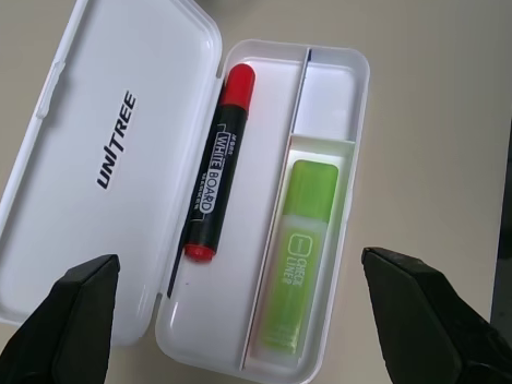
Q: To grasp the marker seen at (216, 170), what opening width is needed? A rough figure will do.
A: about 2 cm
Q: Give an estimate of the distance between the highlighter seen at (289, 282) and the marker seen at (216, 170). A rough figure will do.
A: about 7 cm
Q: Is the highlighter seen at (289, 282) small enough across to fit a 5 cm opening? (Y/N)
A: Y
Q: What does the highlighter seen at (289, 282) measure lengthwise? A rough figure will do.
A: about 11 cm
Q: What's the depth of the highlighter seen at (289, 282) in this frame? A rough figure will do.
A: about 22 cm
